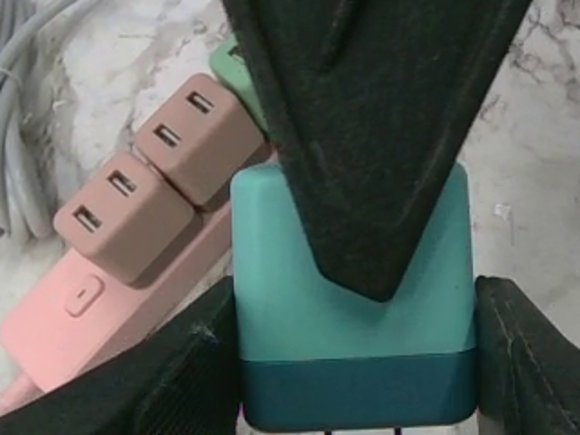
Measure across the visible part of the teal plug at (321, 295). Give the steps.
Physical span ≈ 3.9 cm
Edge pixels: (236, 299), (474, 290)
Span in the image = √((474 − 236)² + (299 − 290)²) = 238 px
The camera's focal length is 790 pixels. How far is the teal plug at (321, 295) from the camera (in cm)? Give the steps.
Distance from the camera = focal length × physical span ÷ span in the image = 790 × 3.9 ÷ 238 = 12.9 cm
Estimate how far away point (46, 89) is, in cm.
40.6
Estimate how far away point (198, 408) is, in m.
0.104
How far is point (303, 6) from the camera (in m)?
0.115
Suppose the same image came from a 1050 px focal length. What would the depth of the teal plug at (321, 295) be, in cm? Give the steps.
Distance from the camera = focal length × physical span ÷ span in the image = 1050 × 3.9 ÷ 238 = 17.2 cm
